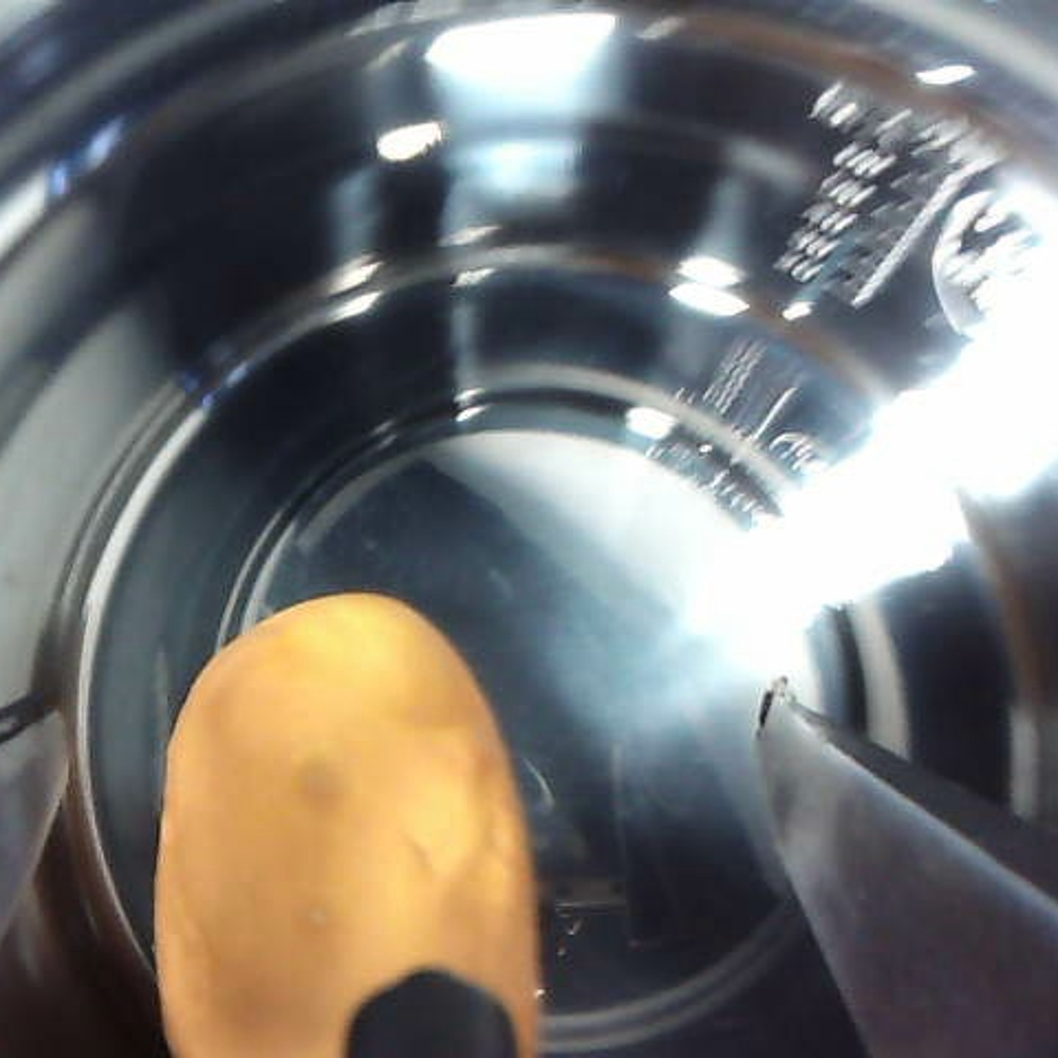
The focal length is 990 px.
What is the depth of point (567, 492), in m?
0.243
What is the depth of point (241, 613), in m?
0.233
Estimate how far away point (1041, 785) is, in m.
0.186
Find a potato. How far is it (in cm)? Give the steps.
Position in the image: (342, 827)
Opposite edges: (162, 825), (527, 825)
Span in the image = 527 - 162 = 365 px
Actual span: about 5.5 cm
Depth = focal length * actual span / span in the image = 990 * 5.5 / 365 = 14.9 cm
